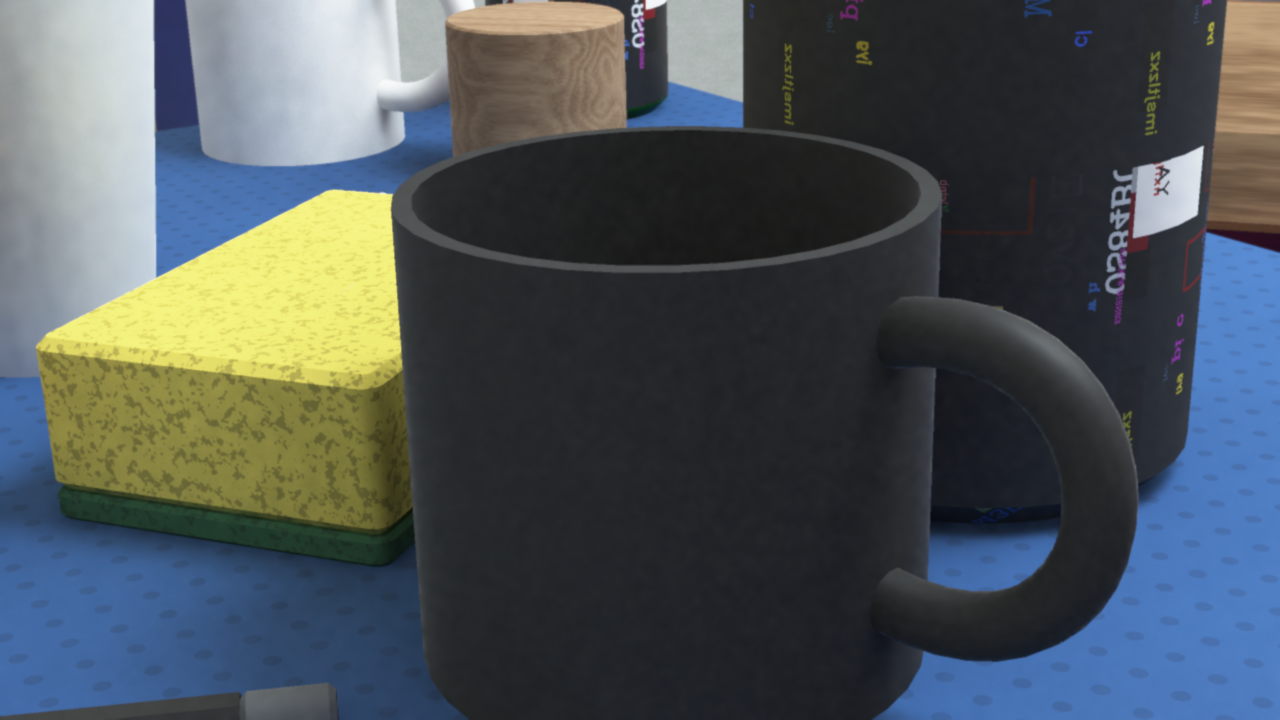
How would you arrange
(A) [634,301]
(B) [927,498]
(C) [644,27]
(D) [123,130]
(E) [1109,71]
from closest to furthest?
(A) [634,301]
(B) [927,498]
(E) [1109,71]
(D) [123,130]
(C) [644,27]

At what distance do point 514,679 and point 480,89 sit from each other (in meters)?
0.314

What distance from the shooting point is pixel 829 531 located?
25.2 centimetres

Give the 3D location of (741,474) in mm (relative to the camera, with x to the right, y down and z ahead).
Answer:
(14, 16, 243)

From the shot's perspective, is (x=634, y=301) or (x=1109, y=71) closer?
(x=634, y=301)

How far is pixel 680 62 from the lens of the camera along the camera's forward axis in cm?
420.8

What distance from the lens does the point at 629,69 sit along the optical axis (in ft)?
2.084

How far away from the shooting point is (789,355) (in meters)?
0.239

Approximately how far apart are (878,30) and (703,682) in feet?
0.377

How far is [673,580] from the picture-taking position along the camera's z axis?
247 millimetres

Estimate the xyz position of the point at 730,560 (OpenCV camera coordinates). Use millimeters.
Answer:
(12, 28, 247)

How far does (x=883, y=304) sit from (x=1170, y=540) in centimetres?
10.6

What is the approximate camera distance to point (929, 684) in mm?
279

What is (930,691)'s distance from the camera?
0.908ft

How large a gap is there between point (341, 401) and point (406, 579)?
0.034 m

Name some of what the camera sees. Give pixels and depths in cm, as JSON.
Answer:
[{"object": "sponge", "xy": [246, 393], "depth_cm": 31.6}, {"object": "mug", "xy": [711, 430], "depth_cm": 24.0}]

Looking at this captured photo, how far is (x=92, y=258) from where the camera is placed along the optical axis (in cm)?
40.8

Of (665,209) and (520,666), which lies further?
(665,209)
